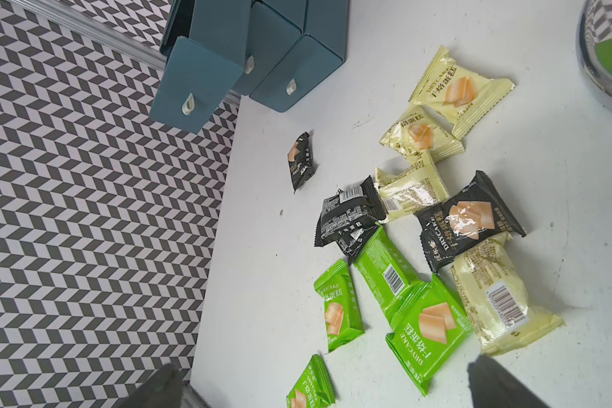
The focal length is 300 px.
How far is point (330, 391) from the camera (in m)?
0.322
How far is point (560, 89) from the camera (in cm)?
22.0
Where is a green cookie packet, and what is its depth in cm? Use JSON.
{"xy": [334, 286], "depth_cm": 34.3}
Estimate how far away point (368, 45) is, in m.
0.416
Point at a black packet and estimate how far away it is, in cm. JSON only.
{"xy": [472, 216], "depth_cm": 22.1}
